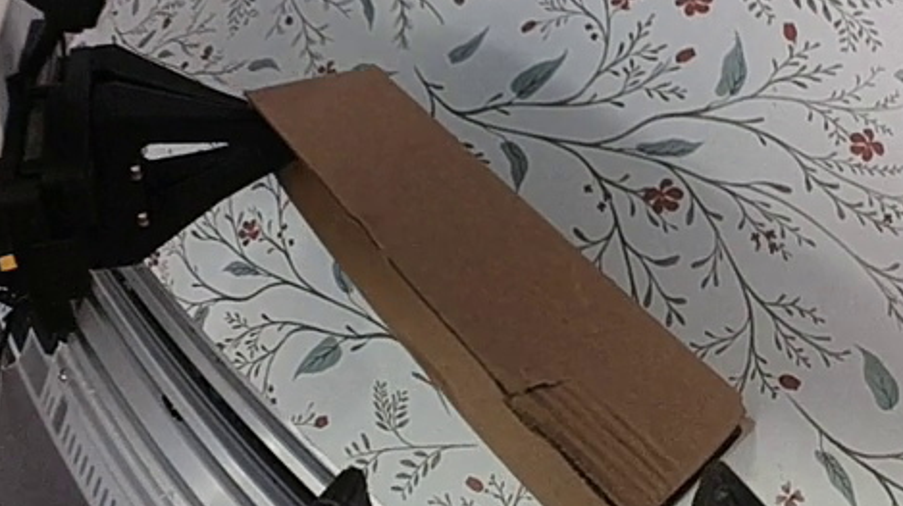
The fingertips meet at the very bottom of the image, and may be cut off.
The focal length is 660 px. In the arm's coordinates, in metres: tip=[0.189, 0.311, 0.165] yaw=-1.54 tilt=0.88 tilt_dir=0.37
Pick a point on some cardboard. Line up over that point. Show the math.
Cardboard: at (590, 403)
Where the gripper would land: (621, 465)
Offset right in the picture ≈ -0.008 m
Offset up in the picture ≈ 0.015 m
Picture right, in the arm's axes = (cos(yaw), sin(yaw)) = (cos(-1.54), sin(-1.54)) = (0.031, -1.000)
Picture up, in the arm's axes = (-sin(yaw), cos(yaw)) = (1.000, 0.031)
Move = offset right × picture right + offset up × picture up = -0.008 × (0.031, -1.000) + 0.015 × (1.000, 0.031) = (0.015, 0.008) m
Target = tip + move = (0.189, 0.311) + (0.015, 0.008) = (0.204, 0.319) m
Length of the move = √(0.015² + 0.008²) = 0.017 m
Lined up before moving (within 0.02 m)? 0.017 < 0.02, so yes
